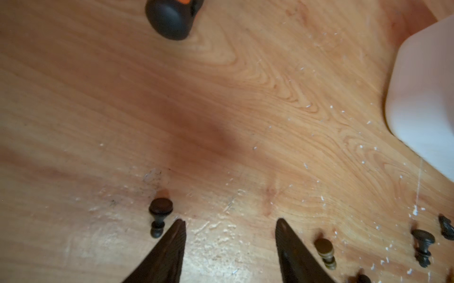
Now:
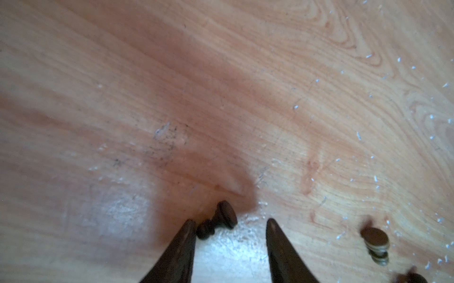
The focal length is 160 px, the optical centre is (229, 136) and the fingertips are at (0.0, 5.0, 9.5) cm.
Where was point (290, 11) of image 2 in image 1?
[246, 79]
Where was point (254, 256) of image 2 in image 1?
[226, 271]
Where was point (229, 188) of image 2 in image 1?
[204, 216]
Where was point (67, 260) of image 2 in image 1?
out of view
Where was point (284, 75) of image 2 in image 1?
[244, 125]
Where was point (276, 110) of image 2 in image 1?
[240, 152]
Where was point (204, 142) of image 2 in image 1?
[183, 180]
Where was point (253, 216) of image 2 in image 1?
[225, 237]
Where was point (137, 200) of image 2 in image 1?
[128, 232]
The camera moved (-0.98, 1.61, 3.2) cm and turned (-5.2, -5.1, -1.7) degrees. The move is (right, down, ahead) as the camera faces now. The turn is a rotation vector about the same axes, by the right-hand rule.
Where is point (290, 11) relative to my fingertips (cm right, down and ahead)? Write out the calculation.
In image 1: (246, 79)
Lens distortion: small
With the camera's turn undone = (246, 79) rotated by (5.2, 5.1, 1.7) degrees = (264, 62)
Disparity in y = 62 - 11 = 51 px
Pixels from centre = 62 - 136 = -74 px
Depth = (focal length * move down - pixels from centre * move ahead) / disparity = (160 * 1.61 - (-74) * 3.2) / 51 = (257.6 - (-236.8)) / 51 = 494.4 / 51 = 9.7 cm
Right of the camera ≈ 3.7 cm
Down from the camera ≈ -7.2 cm
Offset = (right, down, depth) - fingertips = (3.7, -7.2, 9.7) - (0.0, 5.0, 9.5) = (3.7, -12.2, 0.2) cm
Between the fingers? no
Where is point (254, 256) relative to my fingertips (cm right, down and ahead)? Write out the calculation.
In image 1: (226, 271)
Lens distortion: small
With the camera's turn undone = (226, 271) rotated by (5.2, 5.1, 1.7) degrees = (236, 248)
Disparity in x = 236 - 254 = -18 px
Pixels from centre = 236 - 229 = 7 px
Depth = (focal length * move right - pixels from centre * move ahead) / disparity = (160 * (-0.98) - 7 * 3.2) / (-18) = (-156.8 - 22.4) / (-18) = -179.2 / (-18) = 10.0 cm
Right of the camera ≈ 1.5 cm
Down from the camera ≈ 7.0 cm
Offset = (right, down, depth) - fingertips = (1.5, 7.0, 10.0) - (0.0, 5.0, 9.5) = (1.5, 2.0, 0.5) cm
Between the fingers? no
